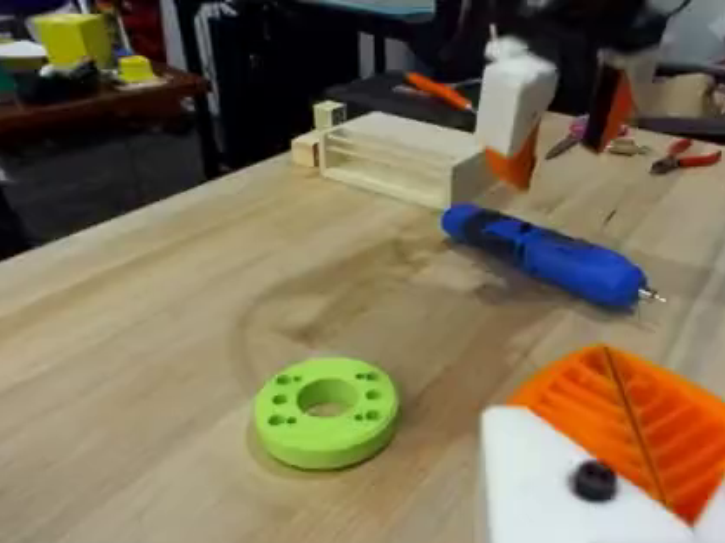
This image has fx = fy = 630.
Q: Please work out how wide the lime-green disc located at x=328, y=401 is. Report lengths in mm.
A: Approx. 84 millimetres.
